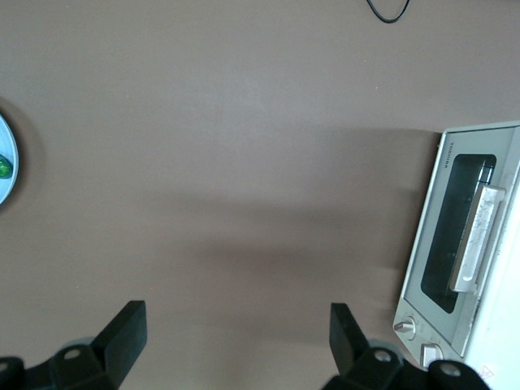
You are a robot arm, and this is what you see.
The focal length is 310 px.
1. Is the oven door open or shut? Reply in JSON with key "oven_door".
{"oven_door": "shut"}
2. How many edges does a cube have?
Twelve edges
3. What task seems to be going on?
Unclear; gripper is empty over a table
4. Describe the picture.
An empty black gripper is over a plain brownish-grey surface, with a white toaster oven on the right, part of a light blue dish holding something green on the left, and a bit of dark cable at the top.
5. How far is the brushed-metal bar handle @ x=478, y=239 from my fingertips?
348 mm.
